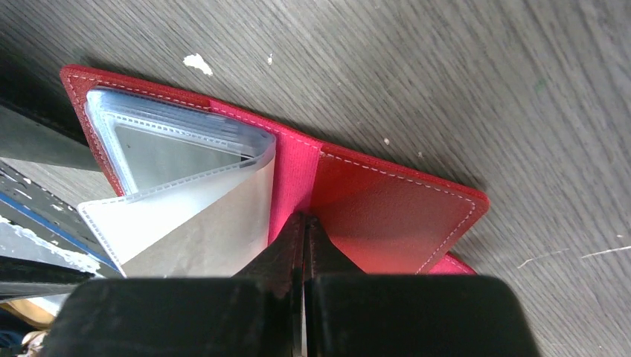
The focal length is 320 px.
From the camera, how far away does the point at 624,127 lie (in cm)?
8.0

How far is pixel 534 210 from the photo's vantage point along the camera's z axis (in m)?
0.106

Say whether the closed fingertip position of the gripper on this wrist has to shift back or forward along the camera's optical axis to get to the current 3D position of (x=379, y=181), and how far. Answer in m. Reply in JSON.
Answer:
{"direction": "back", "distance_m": 0.036}

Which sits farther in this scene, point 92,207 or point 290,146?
point 290,146

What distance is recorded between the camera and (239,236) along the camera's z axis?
0.437ft

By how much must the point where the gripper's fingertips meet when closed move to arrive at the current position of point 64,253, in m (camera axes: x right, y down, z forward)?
(-0.235, 0.050, 0.157)

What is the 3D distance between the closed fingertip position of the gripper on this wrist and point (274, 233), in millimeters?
18

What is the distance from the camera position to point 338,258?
3.67 inches

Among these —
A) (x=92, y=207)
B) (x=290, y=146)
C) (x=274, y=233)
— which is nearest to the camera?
(x=92, y=207)

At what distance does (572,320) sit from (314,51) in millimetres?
161

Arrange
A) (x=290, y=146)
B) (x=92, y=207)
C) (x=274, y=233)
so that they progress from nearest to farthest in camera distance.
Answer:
(x=92, y=207)
(x=290, y=146)
(x=274, y=233)

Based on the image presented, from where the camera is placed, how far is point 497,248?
0.410 ft

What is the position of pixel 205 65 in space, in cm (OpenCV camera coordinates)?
(-3.5, -3.9, 10.6)

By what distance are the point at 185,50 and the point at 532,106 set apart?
0.103 metres

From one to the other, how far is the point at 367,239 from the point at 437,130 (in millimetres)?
58

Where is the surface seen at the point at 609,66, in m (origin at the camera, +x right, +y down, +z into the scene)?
(0.067, -0.026, 0.072)

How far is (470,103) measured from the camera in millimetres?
88

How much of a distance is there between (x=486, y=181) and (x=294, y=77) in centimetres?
7.0

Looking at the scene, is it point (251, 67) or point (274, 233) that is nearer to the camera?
point (251, 67)

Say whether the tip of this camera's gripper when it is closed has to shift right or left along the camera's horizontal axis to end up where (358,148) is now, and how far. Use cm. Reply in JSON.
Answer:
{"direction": "right", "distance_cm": 1.9}

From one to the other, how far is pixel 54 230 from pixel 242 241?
0.759 feet

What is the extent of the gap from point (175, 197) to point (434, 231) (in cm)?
9.3

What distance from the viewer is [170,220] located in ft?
0.347

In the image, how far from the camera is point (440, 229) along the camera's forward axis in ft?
0.392

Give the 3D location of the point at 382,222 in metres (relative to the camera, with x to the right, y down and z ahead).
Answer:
(0.028, 0.016, 0.127)

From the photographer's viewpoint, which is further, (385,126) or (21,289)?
(21,289)

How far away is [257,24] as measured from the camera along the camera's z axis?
9.0 cm
